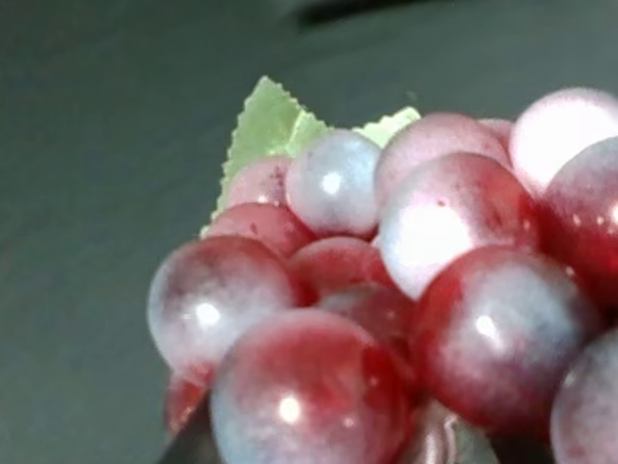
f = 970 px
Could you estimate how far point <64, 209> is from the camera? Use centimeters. 42.7 cm
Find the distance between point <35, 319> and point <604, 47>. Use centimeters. 28.6 cm
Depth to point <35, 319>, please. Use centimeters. 41.6 cm
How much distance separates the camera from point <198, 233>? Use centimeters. 42.9 cm
